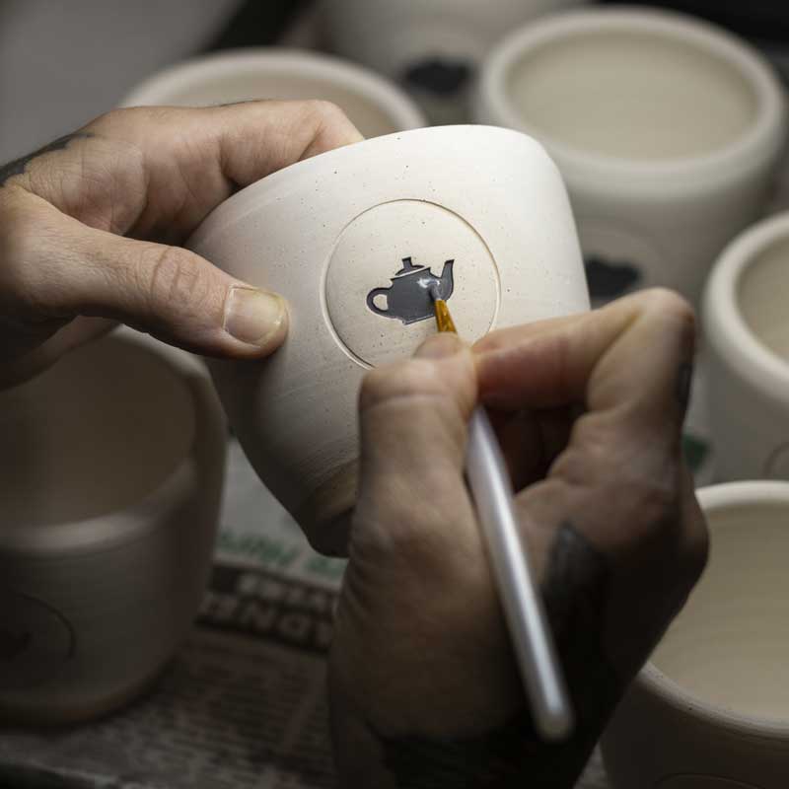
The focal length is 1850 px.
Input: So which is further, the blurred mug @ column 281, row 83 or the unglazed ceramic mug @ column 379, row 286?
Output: The blurred mug.
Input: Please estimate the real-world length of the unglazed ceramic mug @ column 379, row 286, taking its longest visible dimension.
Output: 9.9 cm.
